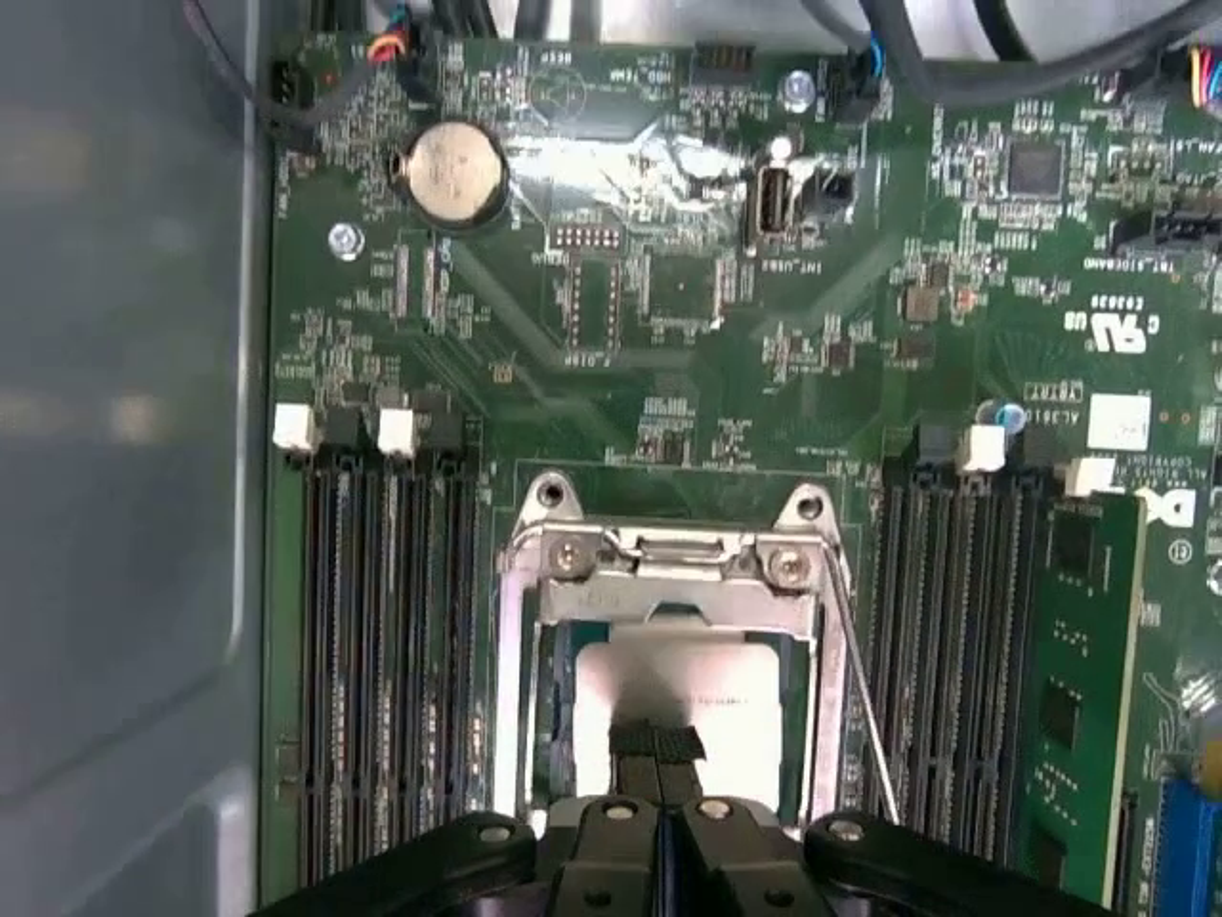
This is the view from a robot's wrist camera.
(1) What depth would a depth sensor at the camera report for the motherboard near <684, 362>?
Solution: 0.166 metres
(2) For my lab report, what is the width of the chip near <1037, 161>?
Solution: 0.012 metres
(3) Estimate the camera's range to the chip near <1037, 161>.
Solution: 0.162 metres
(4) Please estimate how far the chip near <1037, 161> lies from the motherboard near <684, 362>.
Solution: 0.088 metres
